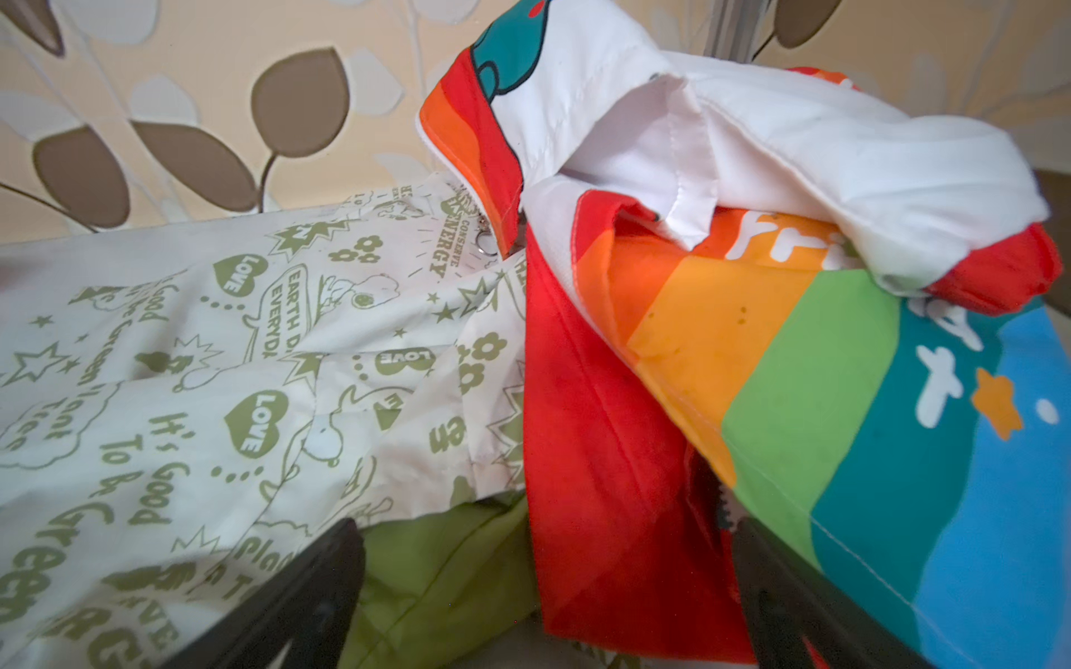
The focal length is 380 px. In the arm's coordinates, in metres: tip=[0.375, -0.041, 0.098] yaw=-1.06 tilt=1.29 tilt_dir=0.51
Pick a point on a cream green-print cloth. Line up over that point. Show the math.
Cream green-print cloth: at (240, 400)
Where the gripper would land: (540, 584)
Offset right in the image ≈ -0.139 m
Offset up in the image ≈ 0.072 m
Image right, in the arm's axes = (cos(yaw), sin(yaw)) = (cos(-1.06), sin(-1.06)) = (0.489, -0.872)
Image up, in the arm's axes = (-sin(yaw), cos(yaw)) = (0.872, 0.489)
Move = offset right × image right + offset up × image up = -0.139 × (0.489, -0.872) + 0.072 × (0.872, 0.489) = (-0.005, 0.156) m
Goal = tip + move = (0.375, -0.041) + (-0.005, 0.156) = (0.370, 0.115) m
Distance to move = √((-0.005)² + 0.156²) = 0.156 m
Already lined up (within 0.02 m)? 0.156 ≥ 0.02, so no
